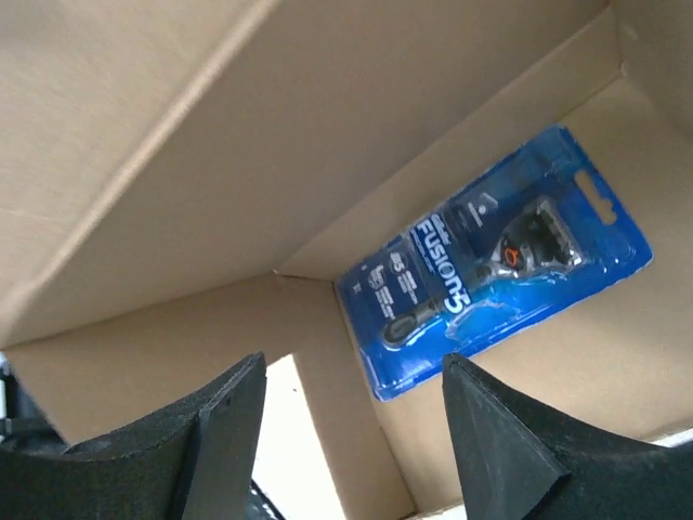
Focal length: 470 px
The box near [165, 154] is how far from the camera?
14.1 centimeters

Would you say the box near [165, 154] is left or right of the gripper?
Left

